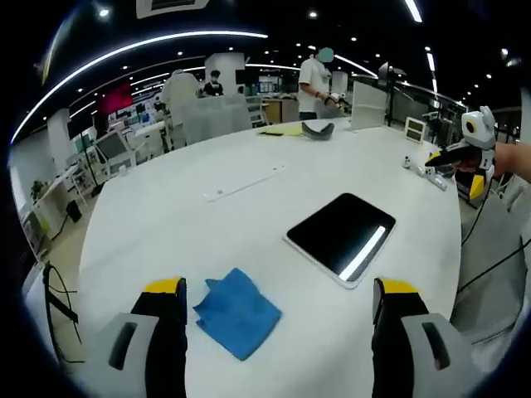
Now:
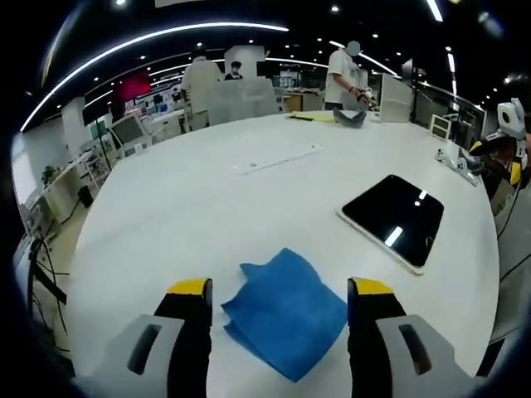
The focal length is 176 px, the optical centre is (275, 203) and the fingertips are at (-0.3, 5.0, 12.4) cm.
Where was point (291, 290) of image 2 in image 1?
[239, 299]
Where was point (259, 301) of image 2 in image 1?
[218, 305]
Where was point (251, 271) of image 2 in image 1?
[212, 284]
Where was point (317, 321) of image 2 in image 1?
[256, 320]
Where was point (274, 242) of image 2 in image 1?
[230, 262]
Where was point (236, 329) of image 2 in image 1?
[204, 324]
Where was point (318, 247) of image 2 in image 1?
[263, 266]
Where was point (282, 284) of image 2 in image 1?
[233, 294]
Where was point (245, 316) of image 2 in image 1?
[209, 315]
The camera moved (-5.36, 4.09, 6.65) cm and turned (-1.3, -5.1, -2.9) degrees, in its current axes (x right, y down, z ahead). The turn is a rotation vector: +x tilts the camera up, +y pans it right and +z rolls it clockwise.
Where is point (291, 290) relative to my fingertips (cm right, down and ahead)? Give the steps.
Same point in image 1: (239, 299)
Lens distortion: too large to triangulate
Depth by eye ~ 15.3 cm
Right of the camera ~ 1.5 cm
Down from the camera ~ 8.4 cm
From the fingertips = (right, down, depth) - fingertips = (1.5, 8.4, 15.3) - (-0.3, 5.0, 12.4) = (1.8, 3.4, 2.9) cm
If I closed now, would that point be between the fingertips? no
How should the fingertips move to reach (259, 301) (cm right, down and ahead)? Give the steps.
Same point in image 1: (218, 305)
Lens distortion: too large to triangulate
Depth by eye ~ 14.8 cm
Right of the camera ~ -1.6 cm
Down from the camera ~ 9.4 cm
From the fingertips = (right, down, depth) - fingertips = (-1.6, 9.4, 14.8) - (-0.3, 5.0, 12.4) = (-1.3, 4.4, 2.4) cm
If I closed now, would that point be between the fingertips? no
